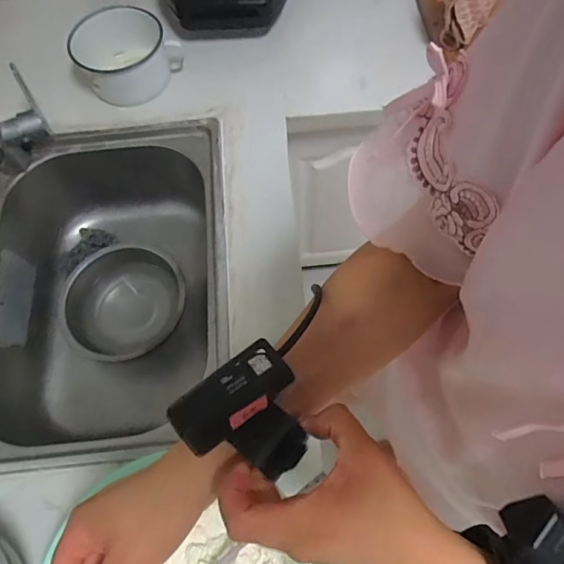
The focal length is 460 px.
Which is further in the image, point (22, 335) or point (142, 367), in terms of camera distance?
point (142, 367)

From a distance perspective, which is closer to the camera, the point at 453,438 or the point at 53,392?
the point at 453,438

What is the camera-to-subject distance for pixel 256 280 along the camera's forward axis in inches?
25.28

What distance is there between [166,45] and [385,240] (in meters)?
0.64

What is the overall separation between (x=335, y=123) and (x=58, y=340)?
23.94 inches

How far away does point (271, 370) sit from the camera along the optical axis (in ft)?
0.86

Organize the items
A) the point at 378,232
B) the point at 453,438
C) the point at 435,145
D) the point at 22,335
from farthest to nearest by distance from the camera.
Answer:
the point at 22,335
the point at 453,438
the point at 378,232
the point at 435,145

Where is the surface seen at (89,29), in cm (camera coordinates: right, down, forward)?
(-31.8, -42.0, 76.7)

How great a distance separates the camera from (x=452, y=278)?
1.024 feet

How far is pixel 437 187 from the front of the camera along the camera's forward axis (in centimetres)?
27.0

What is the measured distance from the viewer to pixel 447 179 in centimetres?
25.9

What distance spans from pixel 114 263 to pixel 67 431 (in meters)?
0.29

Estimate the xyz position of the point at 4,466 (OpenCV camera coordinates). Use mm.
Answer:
(-334, 223, 567)

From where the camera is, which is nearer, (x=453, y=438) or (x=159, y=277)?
(x=453, y=438)

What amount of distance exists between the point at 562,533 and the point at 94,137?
2.580 feet

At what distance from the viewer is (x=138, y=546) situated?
26.9 cm

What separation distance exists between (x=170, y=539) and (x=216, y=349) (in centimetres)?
37.0

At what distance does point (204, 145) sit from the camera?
76.1 centimetres

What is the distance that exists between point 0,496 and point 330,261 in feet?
1.62

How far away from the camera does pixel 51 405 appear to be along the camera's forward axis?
746 millimetres

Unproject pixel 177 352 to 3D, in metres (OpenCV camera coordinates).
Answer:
(-0.191, 0.129, 0.844)

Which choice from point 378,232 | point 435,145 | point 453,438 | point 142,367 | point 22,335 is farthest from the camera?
point 142,367

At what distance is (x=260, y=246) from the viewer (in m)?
0.64
